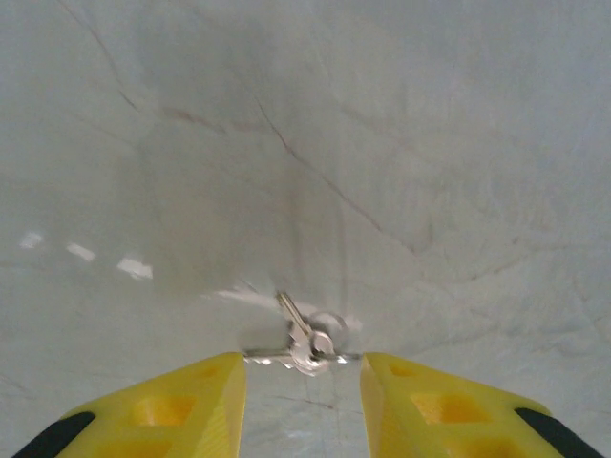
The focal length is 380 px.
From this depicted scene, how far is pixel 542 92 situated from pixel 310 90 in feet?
0.230

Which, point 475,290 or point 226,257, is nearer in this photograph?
point 226,257

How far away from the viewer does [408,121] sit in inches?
4.08

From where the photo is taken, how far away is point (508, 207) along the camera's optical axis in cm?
12.2

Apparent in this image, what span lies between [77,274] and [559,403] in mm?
204

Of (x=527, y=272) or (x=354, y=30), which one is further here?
(x=527, y=272)

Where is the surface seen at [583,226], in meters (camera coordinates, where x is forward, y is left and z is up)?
(0.132, -0.101, 0.001)

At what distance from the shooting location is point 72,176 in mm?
91

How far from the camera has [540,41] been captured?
0.103 meters

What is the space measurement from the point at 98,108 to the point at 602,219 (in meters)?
0.164

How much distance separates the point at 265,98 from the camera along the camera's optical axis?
0.093m

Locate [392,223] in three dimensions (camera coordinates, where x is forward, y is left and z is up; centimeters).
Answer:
(11.5, -2.8, 0.2)

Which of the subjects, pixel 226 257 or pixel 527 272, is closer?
pixel 226 257

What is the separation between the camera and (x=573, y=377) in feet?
0.542

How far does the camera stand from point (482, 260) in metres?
0.128

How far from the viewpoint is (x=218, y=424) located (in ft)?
0.217

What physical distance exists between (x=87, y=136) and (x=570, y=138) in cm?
13.9
